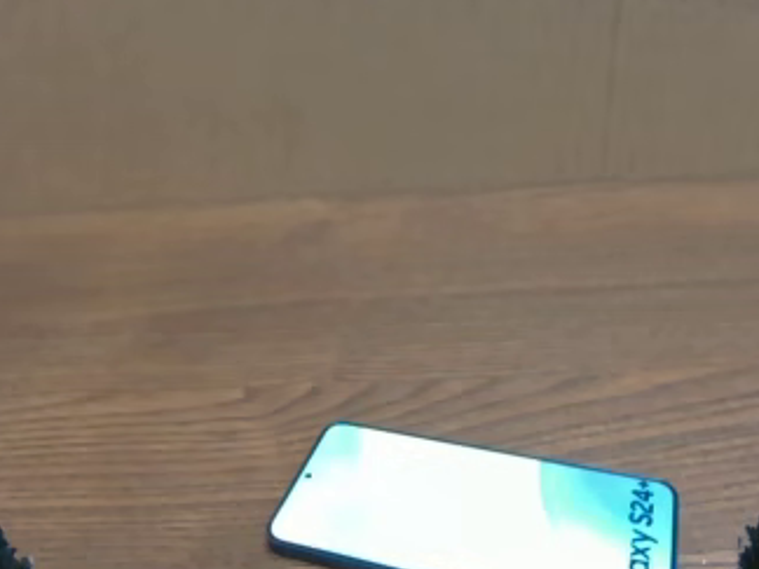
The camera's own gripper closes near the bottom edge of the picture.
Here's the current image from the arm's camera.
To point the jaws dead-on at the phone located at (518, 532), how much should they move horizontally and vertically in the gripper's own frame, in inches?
2.0 in to the right / 5.6 in down
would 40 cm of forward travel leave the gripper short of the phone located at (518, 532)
no
